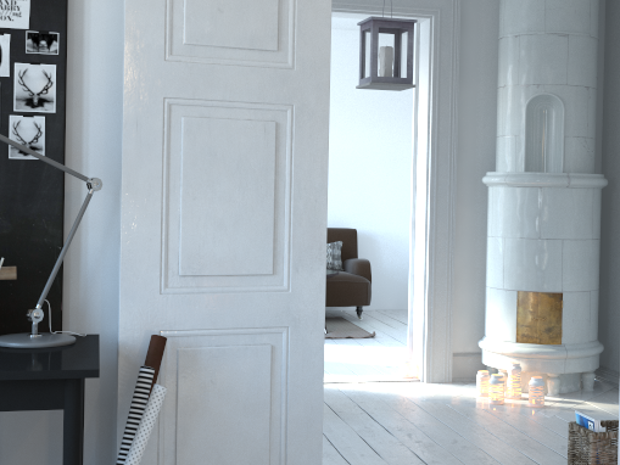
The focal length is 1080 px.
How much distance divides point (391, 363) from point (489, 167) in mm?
1630

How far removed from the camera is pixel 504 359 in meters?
6.49

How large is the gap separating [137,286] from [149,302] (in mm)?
62

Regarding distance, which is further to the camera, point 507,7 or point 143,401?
point 507,7

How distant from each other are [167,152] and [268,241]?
428 mm

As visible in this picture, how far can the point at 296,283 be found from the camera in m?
3.52

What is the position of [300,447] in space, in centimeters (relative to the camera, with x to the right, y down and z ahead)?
(-3, 70, 355)

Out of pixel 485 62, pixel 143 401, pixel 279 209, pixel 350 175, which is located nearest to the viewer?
pixel 143 401

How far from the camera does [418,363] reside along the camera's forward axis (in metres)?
6.95

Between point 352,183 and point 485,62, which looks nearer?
point 485,62

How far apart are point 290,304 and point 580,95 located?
3512mm

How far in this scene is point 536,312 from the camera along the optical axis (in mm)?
6391

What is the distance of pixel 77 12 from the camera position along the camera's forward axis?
11.3ft

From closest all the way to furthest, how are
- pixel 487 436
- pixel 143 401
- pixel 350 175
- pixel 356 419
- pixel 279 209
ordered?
pixel 143 401
pixel 279 209
pixel 487 436
pixel 356 419
pixel 350 175

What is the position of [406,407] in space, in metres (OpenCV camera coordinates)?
(0.54, 0.98, 6.07)

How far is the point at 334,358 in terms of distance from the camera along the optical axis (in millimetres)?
7790

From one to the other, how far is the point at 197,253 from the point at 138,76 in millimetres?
575

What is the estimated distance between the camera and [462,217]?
689 cm

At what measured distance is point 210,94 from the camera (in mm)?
3400

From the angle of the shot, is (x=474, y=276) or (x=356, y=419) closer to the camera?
(x=356, y=419)

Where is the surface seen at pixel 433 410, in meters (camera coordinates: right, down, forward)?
(0.68, 0.99, 5.97)

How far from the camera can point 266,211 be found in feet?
11.4

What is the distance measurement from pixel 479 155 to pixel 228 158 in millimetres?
3726
